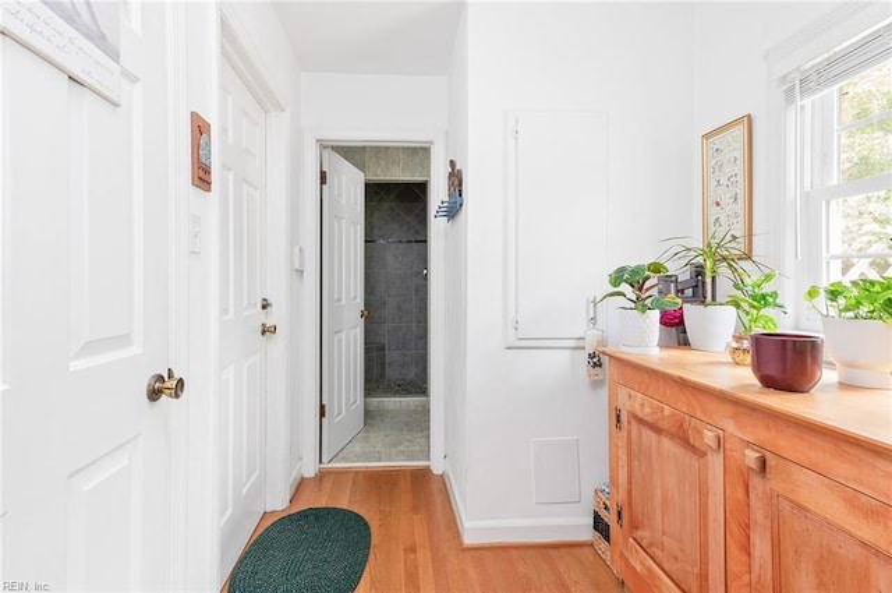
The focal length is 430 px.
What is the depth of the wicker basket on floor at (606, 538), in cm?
182.2
